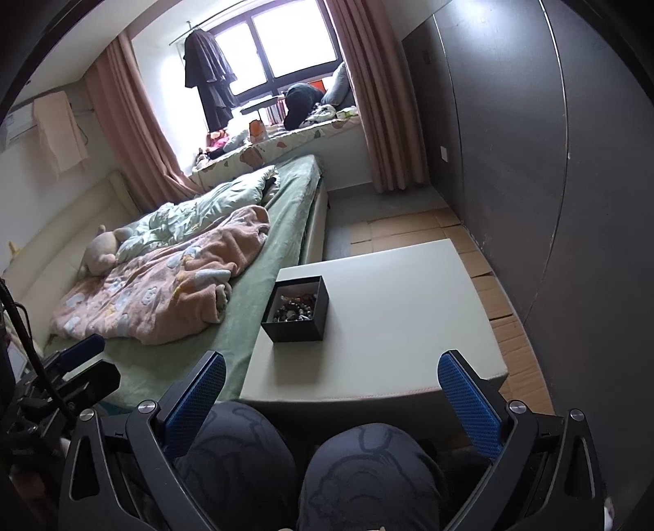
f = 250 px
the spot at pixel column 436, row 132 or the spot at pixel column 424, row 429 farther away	The spot at pixel column 436, row 132.
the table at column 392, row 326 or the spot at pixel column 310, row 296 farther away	The spot at pixel column 310, row 296.
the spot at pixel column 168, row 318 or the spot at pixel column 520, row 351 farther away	The spot at pixel column 520, row 351.
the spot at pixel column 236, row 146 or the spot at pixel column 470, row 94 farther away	The spot at pixel column 236, row 146.
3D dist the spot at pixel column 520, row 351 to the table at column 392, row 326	63cm.
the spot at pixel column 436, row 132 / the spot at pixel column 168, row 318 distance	164cm.
